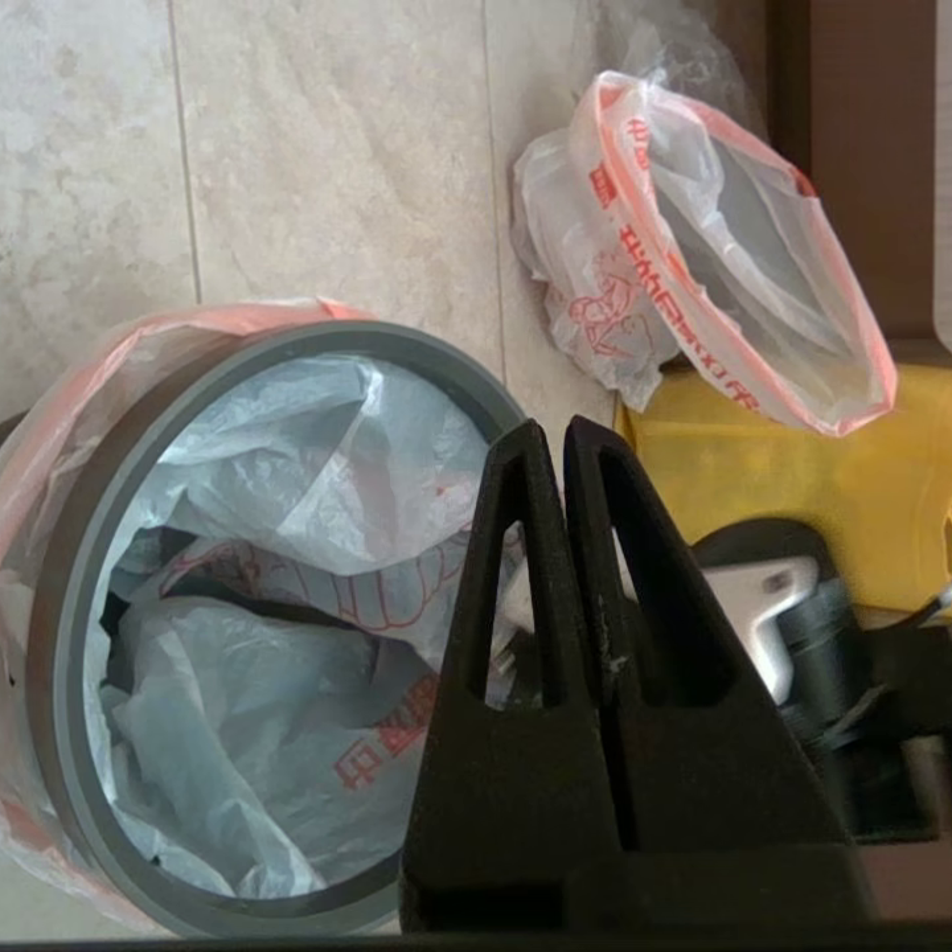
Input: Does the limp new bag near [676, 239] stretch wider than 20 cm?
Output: yes
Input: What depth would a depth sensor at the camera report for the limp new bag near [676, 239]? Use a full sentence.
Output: The camera sees the limp new bag near [676, 239] at a depth of 75.9 cm.
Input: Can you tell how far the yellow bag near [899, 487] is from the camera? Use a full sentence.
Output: Along the camera's viewing axis, the yellow bag near [899, 487] is 74.5 cm out.
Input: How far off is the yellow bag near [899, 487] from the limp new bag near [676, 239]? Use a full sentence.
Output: In the real scene, the limp new bag near [676, 239] and the yellow bag near [899, 487] are separated by 29.2 cm, point to point.
